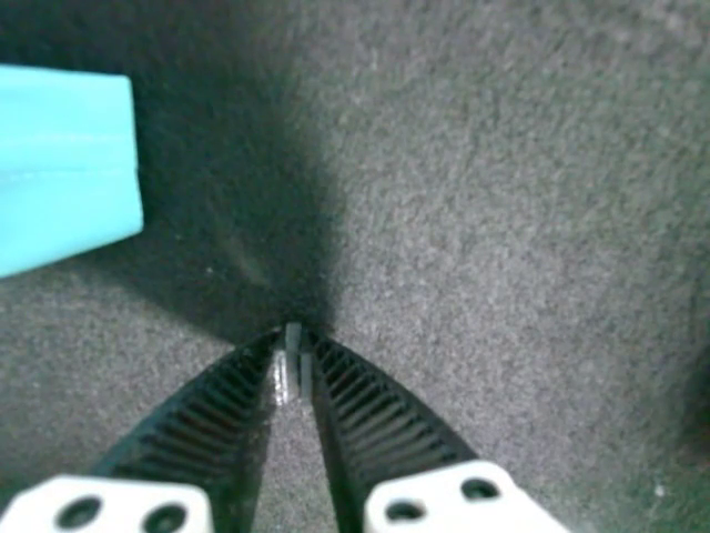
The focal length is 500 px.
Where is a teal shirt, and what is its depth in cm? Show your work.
Location: (61, 167)
Endpoints: (71, 71), (71, 254)
Size in the image = 254 − 71 = 183 px
Real size ≈ 4.2 cm
Distance from the camera = focal length × real size ÷ size in the image = 500 × 4.2 ÷ 183 = 11.5 cm
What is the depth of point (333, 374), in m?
0.109
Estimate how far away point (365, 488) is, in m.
0.078
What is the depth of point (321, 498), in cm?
16.6
